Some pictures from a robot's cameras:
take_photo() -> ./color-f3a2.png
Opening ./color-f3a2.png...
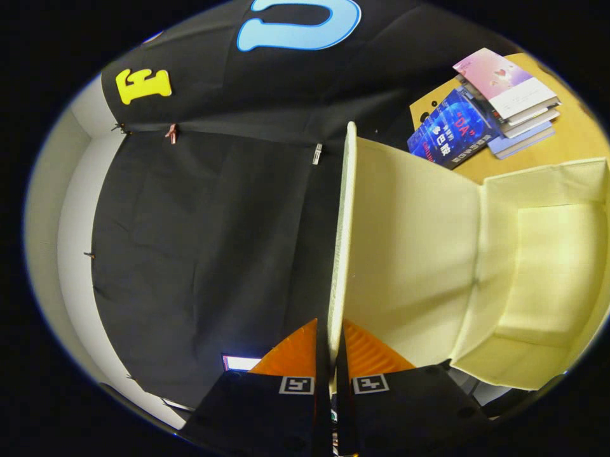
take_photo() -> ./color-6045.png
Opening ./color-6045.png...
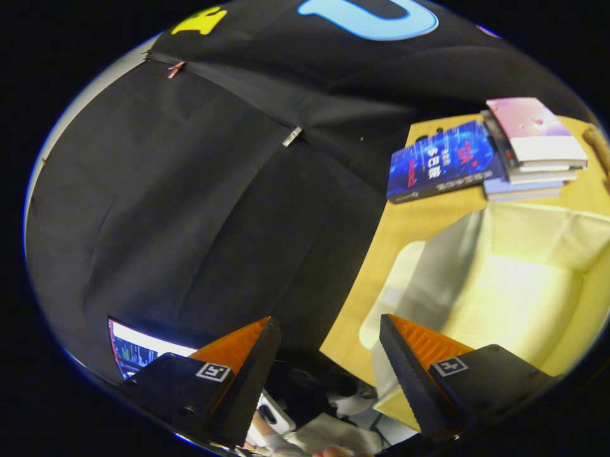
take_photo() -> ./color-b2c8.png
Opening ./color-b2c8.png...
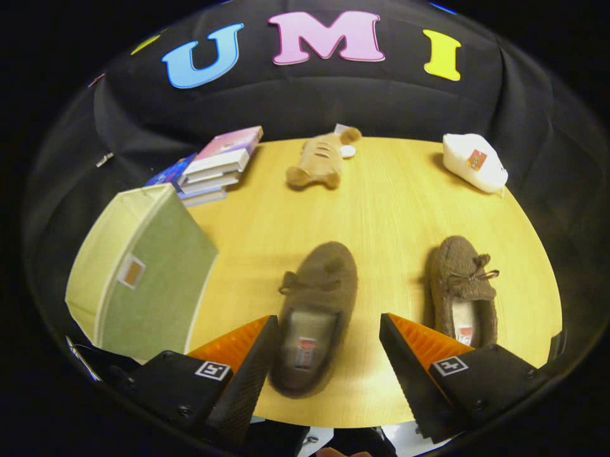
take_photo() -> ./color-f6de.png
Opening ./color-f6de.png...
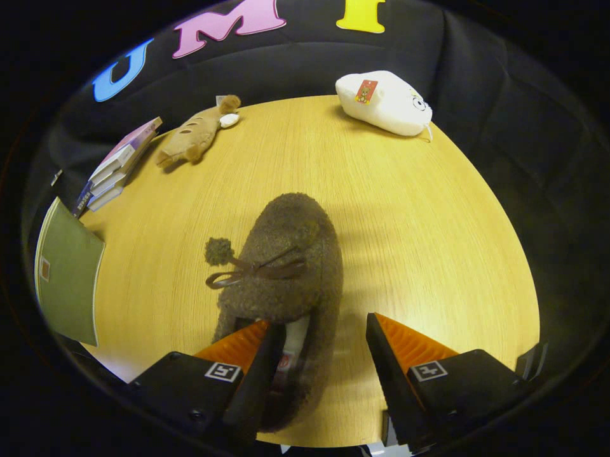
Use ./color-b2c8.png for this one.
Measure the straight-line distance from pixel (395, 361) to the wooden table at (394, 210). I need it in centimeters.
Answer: approximately 32.0 cm
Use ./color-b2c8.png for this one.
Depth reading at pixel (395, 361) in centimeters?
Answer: approximately 8.7 cm
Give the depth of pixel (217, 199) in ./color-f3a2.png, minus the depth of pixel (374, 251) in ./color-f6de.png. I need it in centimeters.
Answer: 55.6 cm
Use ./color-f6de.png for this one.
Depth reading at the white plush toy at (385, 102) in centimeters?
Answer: approximately 24.9 cm
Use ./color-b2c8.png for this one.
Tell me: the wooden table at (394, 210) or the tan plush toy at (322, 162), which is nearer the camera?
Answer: the wooden table
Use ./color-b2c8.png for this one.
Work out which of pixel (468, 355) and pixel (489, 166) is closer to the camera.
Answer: pixel (468, 355)
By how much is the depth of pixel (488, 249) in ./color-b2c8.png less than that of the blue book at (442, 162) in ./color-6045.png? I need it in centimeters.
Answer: 10.5 cm
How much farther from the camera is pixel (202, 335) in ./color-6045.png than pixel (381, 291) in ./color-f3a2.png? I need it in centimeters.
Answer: 44.6 cm
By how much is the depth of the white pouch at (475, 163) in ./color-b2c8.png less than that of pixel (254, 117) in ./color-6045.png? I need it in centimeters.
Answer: 36.6 cm
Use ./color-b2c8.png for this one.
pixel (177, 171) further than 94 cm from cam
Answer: no
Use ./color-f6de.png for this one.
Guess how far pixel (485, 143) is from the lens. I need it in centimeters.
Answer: approximately 44.5 cm
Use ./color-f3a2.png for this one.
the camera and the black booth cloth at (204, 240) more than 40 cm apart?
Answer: yes
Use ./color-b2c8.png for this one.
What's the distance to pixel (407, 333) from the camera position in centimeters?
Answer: approximately 9.6 cm
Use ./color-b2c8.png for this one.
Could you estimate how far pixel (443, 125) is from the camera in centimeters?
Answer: approximately 58.6 cm
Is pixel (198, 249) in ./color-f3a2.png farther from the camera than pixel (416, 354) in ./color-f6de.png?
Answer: yes
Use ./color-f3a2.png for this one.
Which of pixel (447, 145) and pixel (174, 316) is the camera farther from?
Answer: pixel (174, 316)
